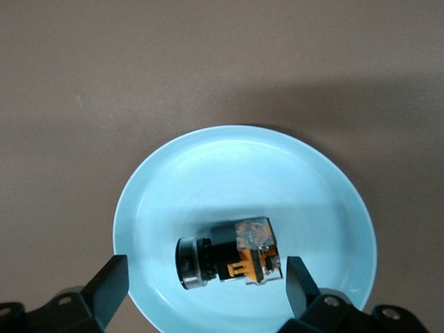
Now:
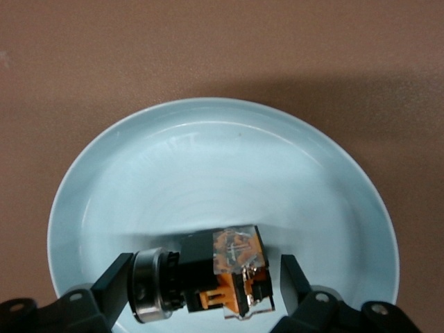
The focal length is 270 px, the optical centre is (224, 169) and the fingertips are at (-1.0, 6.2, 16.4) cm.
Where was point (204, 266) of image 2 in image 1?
[230, 246]
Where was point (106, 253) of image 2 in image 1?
[154, 240]
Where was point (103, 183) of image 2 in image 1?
[151, 189]
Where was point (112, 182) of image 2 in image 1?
[158, 188]
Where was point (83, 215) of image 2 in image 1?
[137, 211]
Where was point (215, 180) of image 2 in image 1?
[235, 183]
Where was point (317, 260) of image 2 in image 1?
[315, 242]
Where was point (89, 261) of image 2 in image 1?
[141, 245]
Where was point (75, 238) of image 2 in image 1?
[131, 228]
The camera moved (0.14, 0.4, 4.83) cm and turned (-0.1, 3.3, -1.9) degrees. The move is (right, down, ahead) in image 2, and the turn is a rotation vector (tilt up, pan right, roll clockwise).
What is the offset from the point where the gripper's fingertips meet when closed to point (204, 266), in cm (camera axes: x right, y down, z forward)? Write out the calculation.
In image 1: (230, 246)
Lens distortion: small
Corrected for the turn = (230, 246) rotated by (0.1, -3.3, 1.9) degrees = (212, 245)
Disparity in y = 245 - 266 = -21 px
Pixels from centre = 245 - 169 = 76 px
Depth = (focal length * move down - pixels from centre * move ahead) / disparity = (270 * 0.4 - 76 * 4.83) / (-21) = (108 - 367.08) / (-21) = -259.08 / (-21) = 12.3 cm
Right of the camera = (x - centre x) * depth / focal length = (204 - 224) * 12.3 / 270 = -0.9 cm
Down from the camera = (y - centre y) * depth / focal length = (266 - 169) * 12.3 / 270 = 4.4 cm
From the fingertips = (right, down, depth) - fingertips = (-0.9, 4.4, 12.3) - (-1.0, 6.2, 16.4) = (0.1, -1.8, -4.1) cm
Between the fingers? no
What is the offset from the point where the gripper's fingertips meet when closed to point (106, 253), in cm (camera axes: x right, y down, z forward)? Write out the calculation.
In image 1: (154, 240)
Lens distortion: small
Corrected for the turn = (154, 240) rotated by (0.1, -3.3, 1.9) degrees = (135, 238)
Disparity in x = 135 - 106 = 29 px
Pixels from centre = 135 - 224 = -89 px
Depth = (focal length * move right - pixels from centre * move ahead) / disparity = (270 * 0.14 - (-89) * 4.83) / 29 = (37.8 - (-429.87)) / 29 = 467.67 / 29 = 16.1 cm
Right of the camera = (x - centre x) * depth / focal length = (106 - 224) * 16.1 / 270 = -7.0 cm
Down from the camera = (y - centre y) * depth / focal length = (253 - 169) * 16.1 / 270 = 5.0 cm
From the fingertips = (right, down, depth) - fingertips = (-7.0, 5.0, 16.1) - (-1.0, 6.2, 16.4) = (-6.0, -1.2, -0.3) cm
Between the fingers? no
